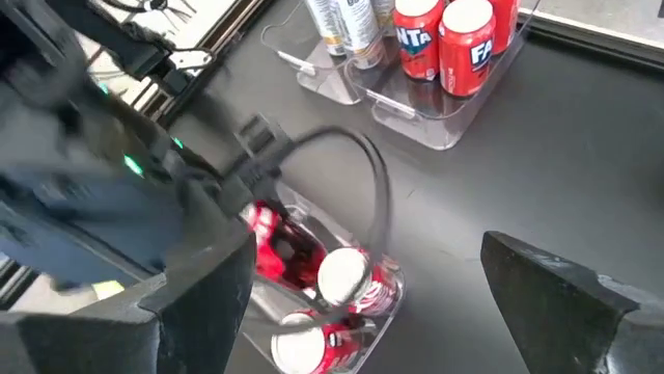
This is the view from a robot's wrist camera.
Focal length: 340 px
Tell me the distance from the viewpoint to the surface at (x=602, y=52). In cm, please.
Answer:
45.8 cm
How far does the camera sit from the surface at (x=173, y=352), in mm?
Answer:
61 mm
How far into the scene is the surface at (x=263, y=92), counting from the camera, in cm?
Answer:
63.2 cm
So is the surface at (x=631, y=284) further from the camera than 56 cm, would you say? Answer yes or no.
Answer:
No
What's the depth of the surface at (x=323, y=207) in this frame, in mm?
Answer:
506 mm
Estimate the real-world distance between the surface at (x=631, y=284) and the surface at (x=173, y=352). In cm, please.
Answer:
46.5 cm
